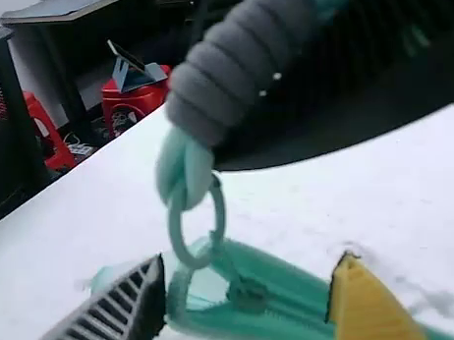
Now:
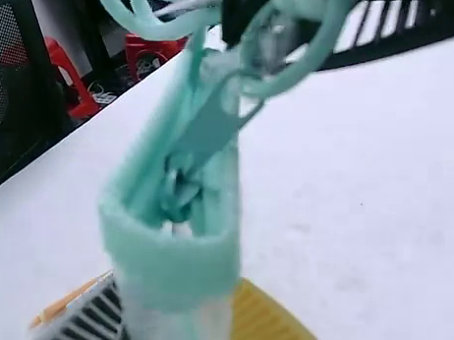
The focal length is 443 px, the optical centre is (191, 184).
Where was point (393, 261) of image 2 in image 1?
hidden
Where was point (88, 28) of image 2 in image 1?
[65, 82]
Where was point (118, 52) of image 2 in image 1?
[94, 105]
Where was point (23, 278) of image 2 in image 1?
out of view
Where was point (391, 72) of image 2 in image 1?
hidden
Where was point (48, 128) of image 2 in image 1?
[22, 179]
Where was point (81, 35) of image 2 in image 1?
[57, 89]
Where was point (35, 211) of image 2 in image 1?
[6, 262]
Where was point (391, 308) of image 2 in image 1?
out of view
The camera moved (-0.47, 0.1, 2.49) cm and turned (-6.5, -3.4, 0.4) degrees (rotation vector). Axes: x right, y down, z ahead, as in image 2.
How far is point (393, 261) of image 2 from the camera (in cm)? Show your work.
Same point in image 1: hidden, so can't triangulate
Estimated depth ~ 30.2 cm
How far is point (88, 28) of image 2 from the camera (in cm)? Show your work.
Same point in image 1: (65, 82)
Lens distortion: small
Without the rotation = (65, 82) rotated by (6.5, 3.4, -0.4) degrees = (88, 30)
Shift in y = 30 - 28 = 2 px, too small to triangulate
Estimated depth ~ 199.6 cm
